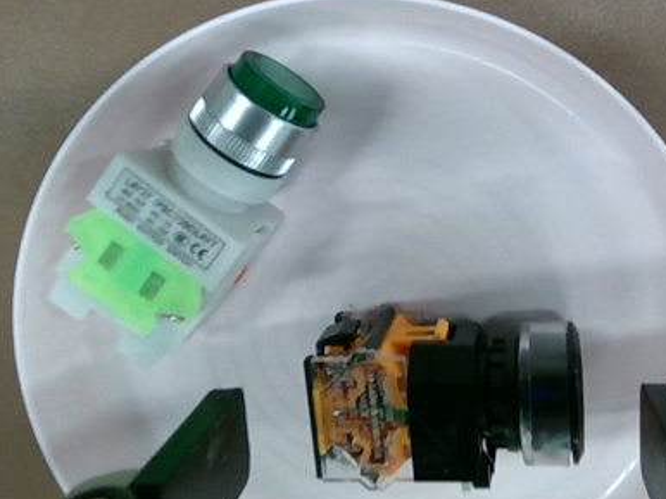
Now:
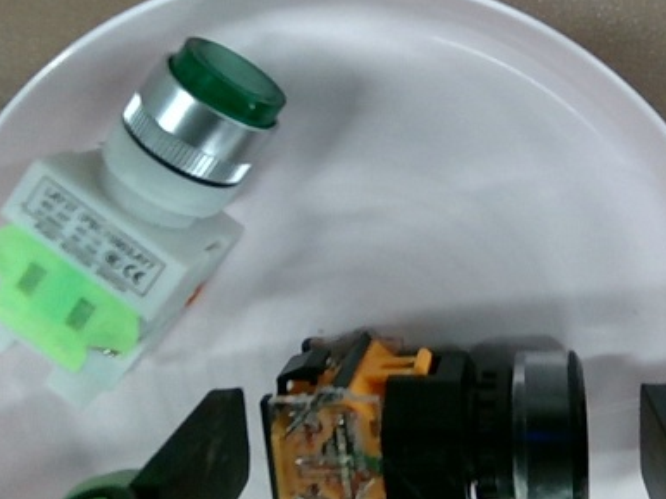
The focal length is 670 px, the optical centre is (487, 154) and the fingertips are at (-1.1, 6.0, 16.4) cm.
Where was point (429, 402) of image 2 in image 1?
[447, 362]
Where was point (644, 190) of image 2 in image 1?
[632, 184]
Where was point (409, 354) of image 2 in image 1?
[429, 324]
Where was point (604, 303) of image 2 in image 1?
[598, 280]
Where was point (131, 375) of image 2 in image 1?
[187, 343]
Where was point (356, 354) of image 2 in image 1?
[382, 325]
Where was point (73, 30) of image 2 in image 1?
[139, 43]
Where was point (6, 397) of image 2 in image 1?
[80, 361]
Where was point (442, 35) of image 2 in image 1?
[458, 49]
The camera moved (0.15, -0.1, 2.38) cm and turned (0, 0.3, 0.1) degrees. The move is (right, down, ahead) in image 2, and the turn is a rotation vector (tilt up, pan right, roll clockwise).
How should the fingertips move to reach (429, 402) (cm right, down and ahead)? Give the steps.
In image 1: (447, 362)
Lens distortion: small
With the camera's turn undone = (447, 362) rotated by (0, -0.3, -0.1) degrees = (444, 362)
Parallax in y = 362 - 402 = -40 px
Pixels from centre = 362 - 154 = 208 px
Depth = (focal length * move down - pixels from centre * move ahead) / parallax = (670 * (-0.1) - 208 * 2.38) / (-40) = (-67 - 495.04) / (-40) = -562.04 / (-40) = 14.1 cm
Right of the camera = (x - centre x) * depth / focal length = (429 - 487) * 14.1 / 670 = -1.2 cm
Down from the camera = (y - centre y) * depth / focal length = (402 - 154) * 14.1 / 670 = 5.2 cm
From the fingertips = (right, down, depth) - fingertips = (-1.2, 5.2, 14.1) - (-1.1, 6.0, 16.4) = (-0.1, -0.8, -2.3) cm
Between the fingers? maybe
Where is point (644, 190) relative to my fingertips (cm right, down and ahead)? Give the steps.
In image 1: (632, 184)
Lens distortion: small
With the camera's turn undone = (632, 184) rotated by (0, -0.3, -0.1) degrees = (628, 184)
Parallax in x = 628 - 644 = -16 px
Pixels from centre = 628 - 487 = 141 px
Depth = (focal length * move right - pixels from centre * move ahead) / parallax = (670 * 0.15 - 141 * 2.38) / (-16) = (100.5 - 335.58) / (-16) = -235.08 / (-16) = 14.7 cm
Right of the camera = (x - centre x) * depth / focal length = (644 - 487) * 14.7 / 670 = 3.4 cm
Down from the camera = (y - centre y) * depth / focal length = (190 - 154) * 14.7 / 670 = 0.8 cm
From the fingertips = (right, down, depth) - fingertips = (3.4, 0.8, 14.7) - (-1.1, 6.0, 16.4) = (4.5, -5.2, -1.7) cm
Between the fingers? no
